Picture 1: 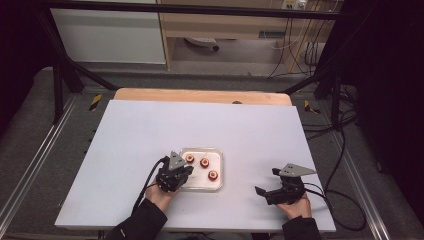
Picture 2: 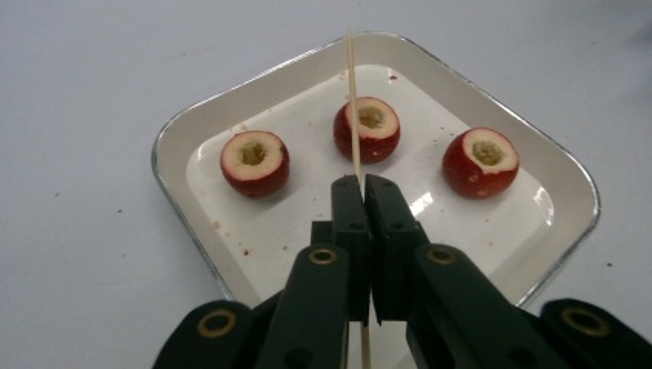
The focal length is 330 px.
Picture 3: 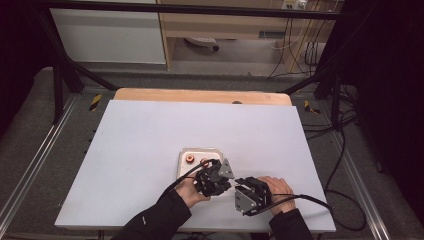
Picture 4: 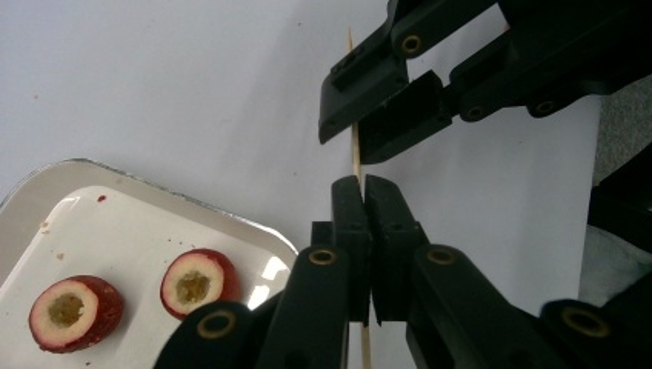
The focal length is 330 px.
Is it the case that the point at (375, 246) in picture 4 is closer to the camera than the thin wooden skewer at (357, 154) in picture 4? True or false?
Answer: true
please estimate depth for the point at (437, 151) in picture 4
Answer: roughly 0.173m
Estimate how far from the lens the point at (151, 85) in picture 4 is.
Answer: roughly 0.195m
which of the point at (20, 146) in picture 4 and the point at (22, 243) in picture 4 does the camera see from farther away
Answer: the point at (20, 146) in picture 4
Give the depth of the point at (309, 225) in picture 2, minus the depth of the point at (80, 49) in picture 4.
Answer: -0.062m
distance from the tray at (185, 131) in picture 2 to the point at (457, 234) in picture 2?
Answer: roughly 0.132m
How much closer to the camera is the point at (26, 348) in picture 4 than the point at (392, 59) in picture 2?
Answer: 0.049m
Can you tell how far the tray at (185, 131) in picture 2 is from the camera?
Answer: roughly 0.156m
